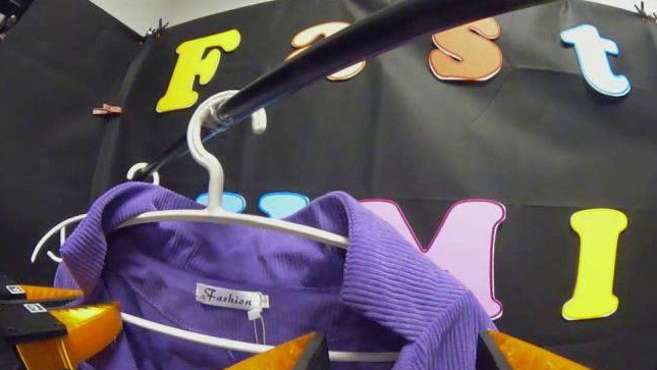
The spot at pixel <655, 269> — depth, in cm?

46.6 centimetres

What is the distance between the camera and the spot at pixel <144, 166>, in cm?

49.6 centimetres

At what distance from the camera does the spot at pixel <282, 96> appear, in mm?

168 millimetres

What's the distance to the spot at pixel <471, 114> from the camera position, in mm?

688 millimetres

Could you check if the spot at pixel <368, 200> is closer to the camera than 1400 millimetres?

yes

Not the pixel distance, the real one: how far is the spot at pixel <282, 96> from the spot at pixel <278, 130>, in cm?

66.2 centimetres

